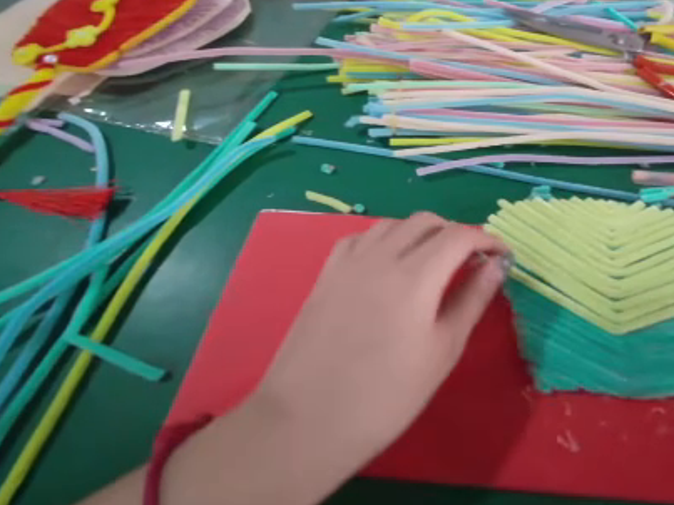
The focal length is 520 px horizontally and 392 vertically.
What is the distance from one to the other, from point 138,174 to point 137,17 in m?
0.161

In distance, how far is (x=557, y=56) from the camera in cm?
30.9

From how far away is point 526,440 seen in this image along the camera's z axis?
0.263 m

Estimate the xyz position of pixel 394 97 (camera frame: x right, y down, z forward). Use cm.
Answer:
(3.6, -13.6, 33.3)

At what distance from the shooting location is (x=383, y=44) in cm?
32.9

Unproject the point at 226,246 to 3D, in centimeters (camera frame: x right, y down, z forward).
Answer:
(-6.0, -0.8, 32.6)

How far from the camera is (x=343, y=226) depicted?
0.320 meters

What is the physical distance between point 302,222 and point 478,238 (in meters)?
0.121

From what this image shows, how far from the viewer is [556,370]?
0.266 meters

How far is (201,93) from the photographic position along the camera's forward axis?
388 mm

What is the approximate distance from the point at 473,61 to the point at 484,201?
128 millimetres

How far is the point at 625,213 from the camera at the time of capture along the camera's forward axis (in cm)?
28.5

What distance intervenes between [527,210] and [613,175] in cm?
7.3

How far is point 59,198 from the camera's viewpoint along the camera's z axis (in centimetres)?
36.1

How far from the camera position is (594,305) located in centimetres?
26.9

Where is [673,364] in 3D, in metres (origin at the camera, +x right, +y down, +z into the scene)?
(0.163, 0.073, 0.258)

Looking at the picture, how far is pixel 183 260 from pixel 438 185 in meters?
0.155
